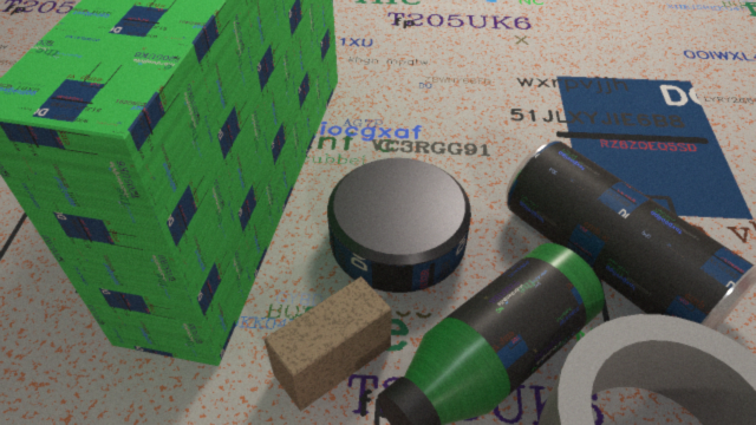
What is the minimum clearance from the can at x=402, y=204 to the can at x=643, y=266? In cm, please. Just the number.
2.5

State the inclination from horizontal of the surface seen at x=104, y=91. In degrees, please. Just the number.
0

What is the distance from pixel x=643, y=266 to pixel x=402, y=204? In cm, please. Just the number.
13.4

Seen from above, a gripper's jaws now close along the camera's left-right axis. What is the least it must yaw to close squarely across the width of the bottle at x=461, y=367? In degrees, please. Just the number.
50

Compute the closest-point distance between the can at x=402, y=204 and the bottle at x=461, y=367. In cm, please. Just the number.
2.8

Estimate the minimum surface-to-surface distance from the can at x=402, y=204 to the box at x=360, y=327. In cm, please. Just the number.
1.7

